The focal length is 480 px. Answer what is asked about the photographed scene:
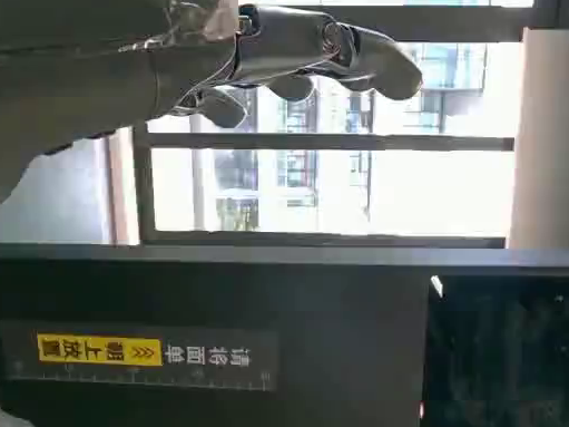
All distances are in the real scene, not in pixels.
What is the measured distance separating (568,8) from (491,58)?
1.253ft

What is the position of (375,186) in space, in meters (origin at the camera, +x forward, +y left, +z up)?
(2.409, -0.466, 0.137)

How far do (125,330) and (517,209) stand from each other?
7.138ft

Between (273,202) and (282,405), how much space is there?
2.163 meters

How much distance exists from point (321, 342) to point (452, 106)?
218.9cm

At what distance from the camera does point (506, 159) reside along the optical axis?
2296 mm

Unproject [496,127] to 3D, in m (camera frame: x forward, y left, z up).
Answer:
(2.263, -1.029, 0.417)

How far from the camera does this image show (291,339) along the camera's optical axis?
0.325 meters

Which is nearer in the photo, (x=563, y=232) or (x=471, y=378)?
(x=471, y=378)

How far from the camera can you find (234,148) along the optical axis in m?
2.457

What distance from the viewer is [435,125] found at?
2300 millimetres

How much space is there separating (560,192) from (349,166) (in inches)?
38.90

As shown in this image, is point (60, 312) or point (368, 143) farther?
point (368, 143)

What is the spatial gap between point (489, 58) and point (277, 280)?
2.269 metres

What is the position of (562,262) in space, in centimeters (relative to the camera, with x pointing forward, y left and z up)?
(30.2, -18.1, -3.2)

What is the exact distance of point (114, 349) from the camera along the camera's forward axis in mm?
338

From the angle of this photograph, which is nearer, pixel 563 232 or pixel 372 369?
pixel 372 369

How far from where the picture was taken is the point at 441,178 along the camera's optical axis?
2357 millimetres

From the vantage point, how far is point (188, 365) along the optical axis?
0.336m

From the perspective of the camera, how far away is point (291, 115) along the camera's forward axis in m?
2.382

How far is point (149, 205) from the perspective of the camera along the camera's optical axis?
254.8 cm
